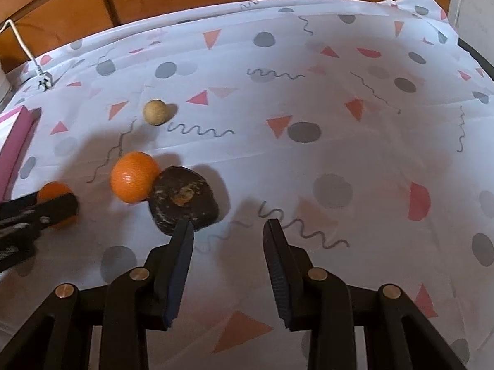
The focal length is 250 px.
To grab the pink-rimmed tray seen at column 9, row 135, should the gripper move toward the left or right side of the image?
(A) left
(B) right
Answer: (A) left
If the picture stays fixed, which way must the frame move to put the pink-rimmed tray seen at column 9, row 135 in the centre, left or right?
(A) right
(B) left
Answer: (B) left
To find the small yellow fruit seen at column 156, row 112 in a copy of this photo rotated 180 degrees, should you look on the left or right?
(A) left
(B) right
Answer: (B) right
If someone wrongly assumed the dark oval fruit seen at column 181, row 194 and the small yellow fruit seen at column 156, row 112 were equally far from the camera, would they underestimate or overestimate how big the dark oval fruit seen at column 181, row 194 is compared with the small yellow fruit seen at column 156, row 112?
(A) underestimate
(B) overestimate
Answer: (B) overestimate
